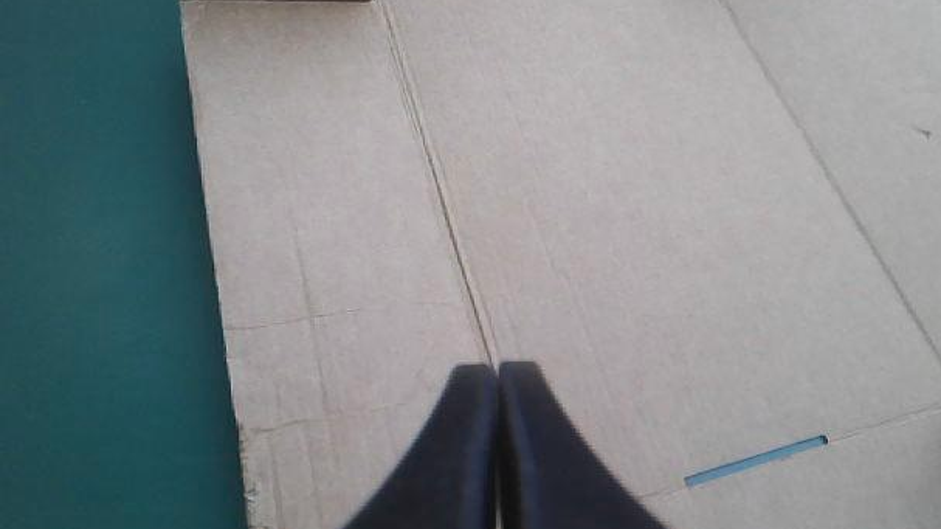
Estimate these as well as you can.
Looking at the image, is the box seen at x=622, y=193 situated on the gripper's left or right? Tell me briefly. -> Right, no doubt.
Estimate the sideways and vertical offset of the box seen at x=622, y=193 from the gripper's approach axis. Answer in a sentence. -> Move 5.7cm to the right and 3.6cm down.
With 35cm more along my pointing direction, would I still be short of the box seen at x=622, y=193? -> Nope.
